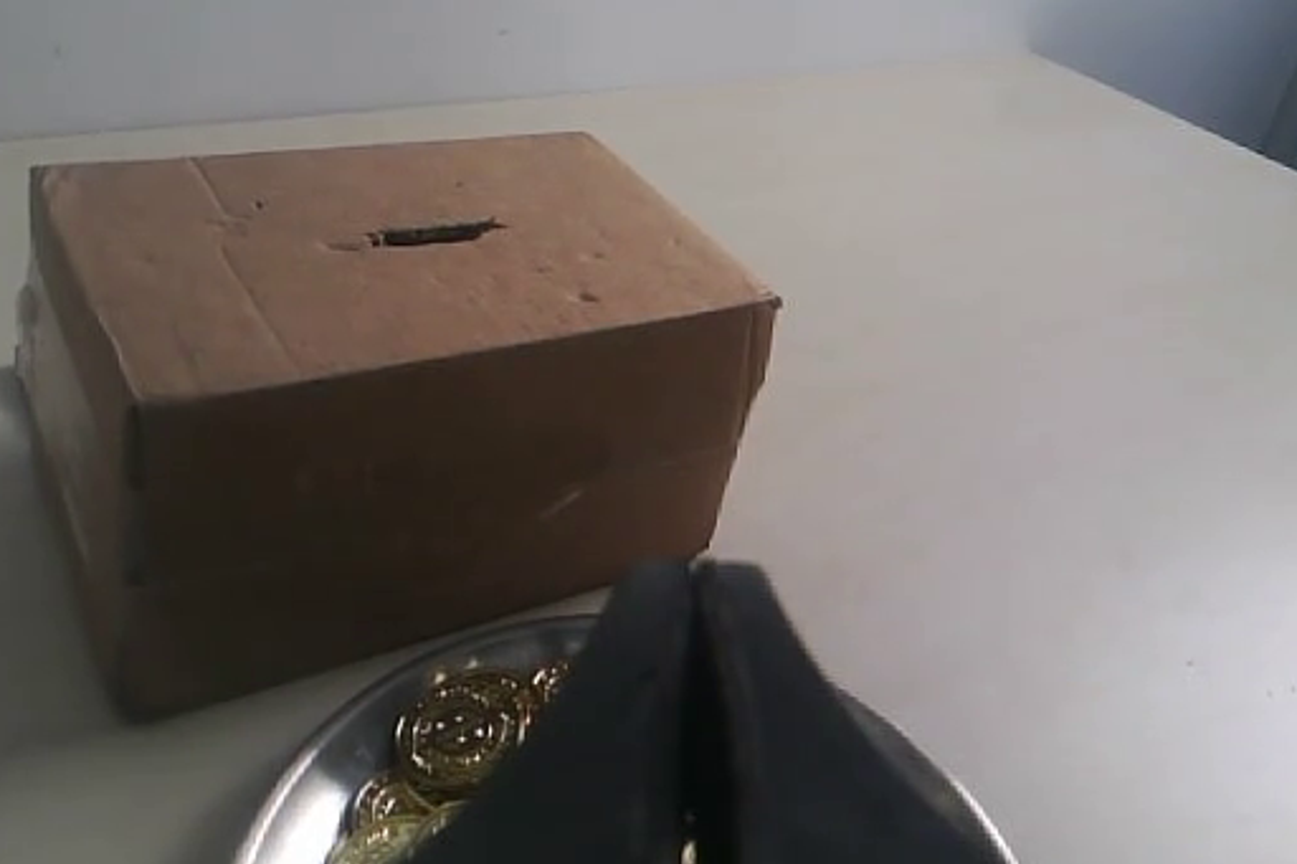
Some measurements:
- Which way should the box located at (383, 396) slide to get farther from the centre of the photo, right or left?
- Left
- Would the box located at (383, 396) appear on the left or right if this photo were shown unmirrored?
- Left
